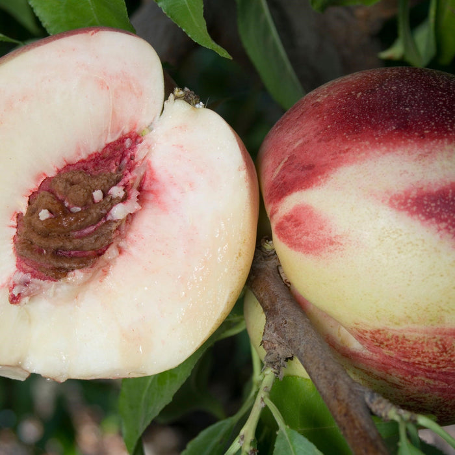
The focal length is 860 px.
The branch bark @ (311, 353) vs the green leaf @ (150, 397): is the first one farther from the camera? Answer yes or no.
No.
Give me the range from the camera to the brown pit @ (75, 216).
~18.2 cm.
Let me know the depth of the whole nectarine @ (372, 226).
~16.4 cm.
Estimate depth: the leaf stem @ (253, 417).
~18.2 cm.
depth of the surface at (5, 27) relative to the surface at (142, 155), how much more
~10.1 cm.
